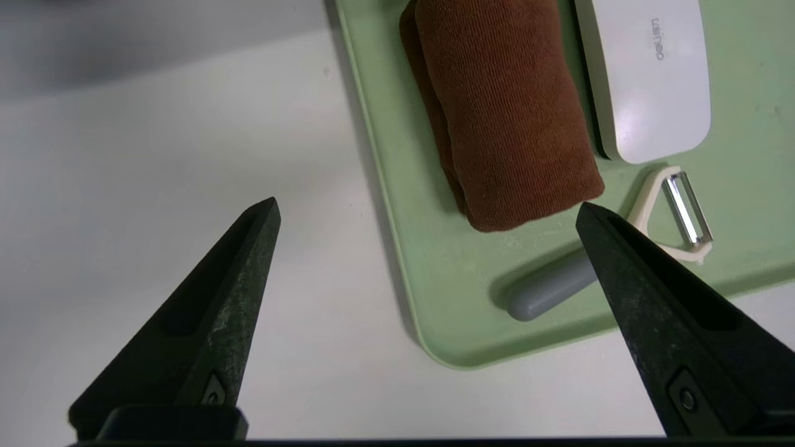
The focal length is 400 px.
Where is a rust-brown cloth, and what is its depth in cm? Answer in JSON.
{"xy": [481, 44], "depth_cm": 19.0}
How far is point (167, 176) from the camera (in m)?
0.24
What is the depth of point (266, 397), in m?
0.26
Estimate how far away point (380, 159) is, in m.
0.25
